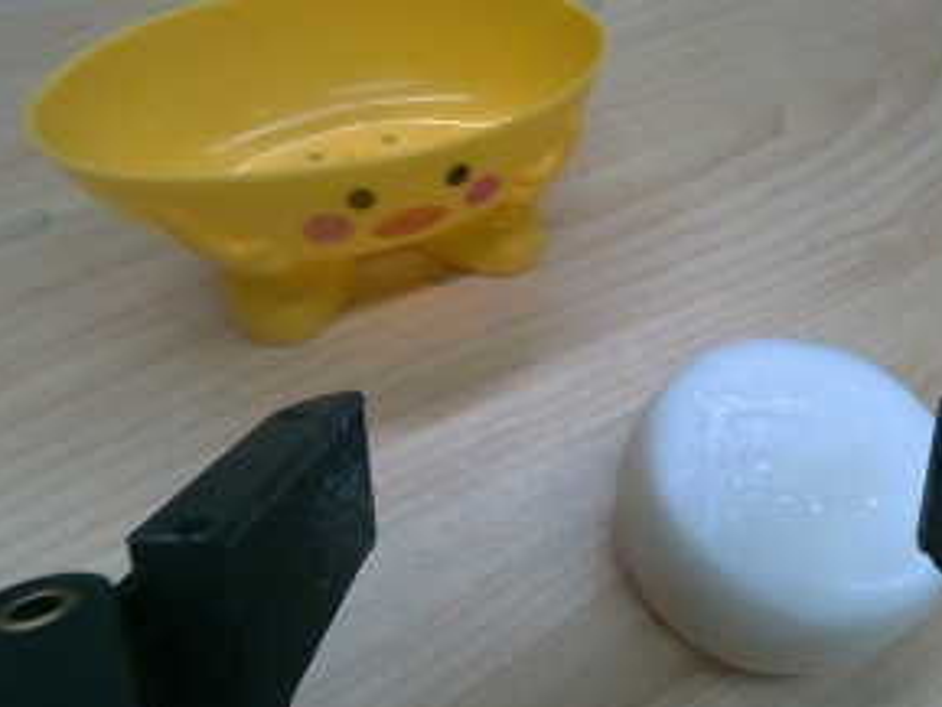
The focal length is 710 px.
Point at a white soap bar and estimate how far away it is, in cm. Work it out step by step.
Position in the image: (780, 444)
Edge pixels: (767, 339), (787, 671)
Span in the image = √((787 - 767)² + (671 - 339)²) = 333 px
Physical span ≈ 6.4 cm
Distance = focal length · physical span / span in the image = 710 · 6.4 / 333 = 13.6 cm
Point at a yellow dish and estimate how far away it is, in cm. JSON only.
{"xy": [314, 135], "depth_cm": 18.7}
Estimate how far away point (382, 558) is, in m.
0.151
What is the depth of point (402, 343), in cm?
18.5
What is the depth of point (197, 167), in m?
0.173
